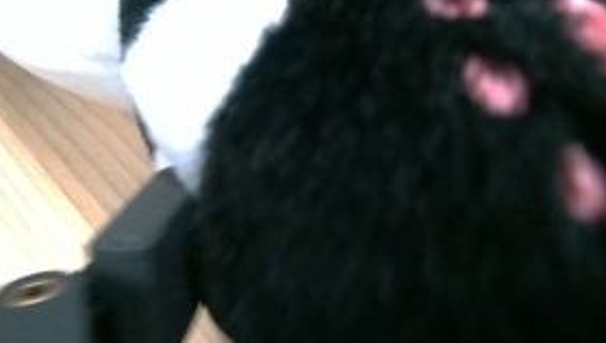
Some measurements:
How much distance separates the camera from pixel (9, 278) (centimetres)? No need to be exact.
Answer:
15
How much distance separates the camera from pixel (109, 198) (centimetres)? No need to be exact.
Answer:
16
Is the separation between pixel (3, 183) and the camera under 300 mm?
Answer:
Yes.
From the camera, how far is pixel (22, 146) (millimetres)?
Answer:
175
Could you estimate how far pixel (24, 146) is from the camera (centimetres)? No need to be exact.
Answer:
17
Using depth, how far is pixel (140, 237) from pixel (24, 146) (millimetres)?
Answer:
129
